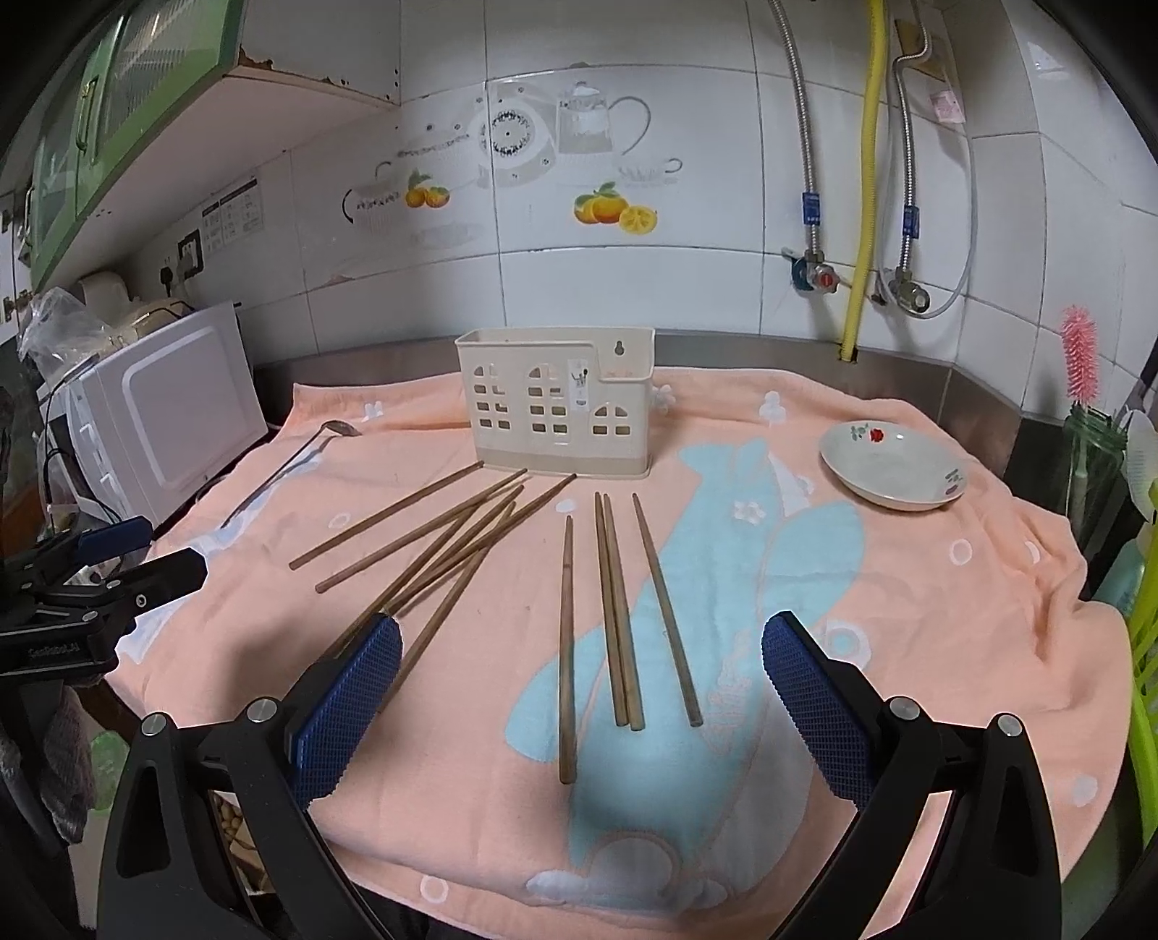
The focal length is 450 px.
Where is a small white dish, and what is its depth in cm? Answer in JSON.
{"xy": [890, 465], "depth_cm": 42.9}
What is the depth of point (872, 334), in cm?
47.4
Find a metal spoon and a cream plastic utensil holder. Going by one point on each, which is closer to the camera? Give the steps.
Metal spoon: pixel (344, 429), depth ≈ 54.7 cm
Cream plastic utensil holder: pixel (556, 399), depth ≈ 42.0 cm
Comparison: 42.0 < 54.7
Answer: cream plastic utensil holder
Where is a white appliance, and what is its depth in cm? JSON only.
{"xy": [203, 419], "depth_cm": 47.2}
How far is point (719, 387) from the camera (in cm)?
52.3
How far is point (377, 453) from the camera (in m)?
0.530
